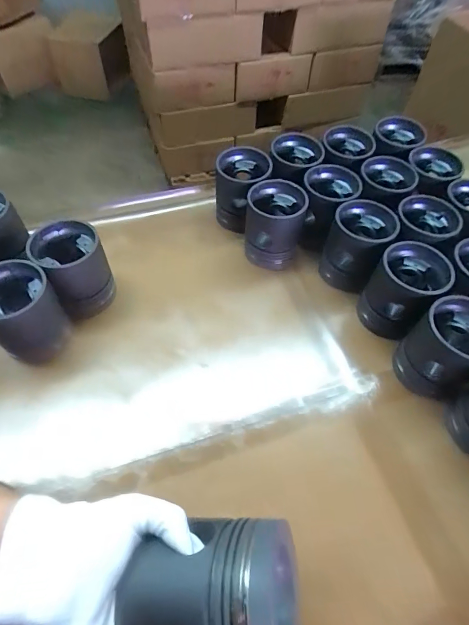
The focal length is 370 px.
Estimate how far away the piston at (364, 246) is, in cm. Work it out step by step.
Edge pixels: (375, 202), (344, 291)
Physical size ≈ 14.8 cm
Apparent size = sqrt((375 - 344)^2 + (291 - 202)^2) = 94 px
Depth = focal length * physical size / apparent size = 370 * 14.8 / 94 = 58.3 cm
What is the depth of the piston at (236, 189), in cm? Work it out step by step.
Edge pixels: (256, 148), (219, 224)
Physical size ≈ 14.9 cm
Apparent size = sqrt((256 - 219)^2 + (224 - 148)^2) = 85 px
Depth = focal length * physical size / apparent size = 370 * 14.9 / 85 = 64.9 cm
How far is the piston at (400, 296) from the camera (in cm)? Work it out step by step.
Edge pixels: (363, 325), (437, 250)
Physical size ≈ 15.1 cm
Apparent size = sqrt((437 - 363)^2 + (325 - 250)^2) = 105 px
Depth = focal length * physical size / apparent size = 370 * 15.1 / 105 = 53.2 cm
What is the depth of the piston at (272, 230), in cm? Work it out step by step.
Edge pixels: (276, 179), (276, 270)
Physical size ≈ 15.0 cm
Apparent size = 270 - 179 = 91 px
Depth = focal length * physical size / apparent size = 370 * 15.0 / 91 = 61.0 cm
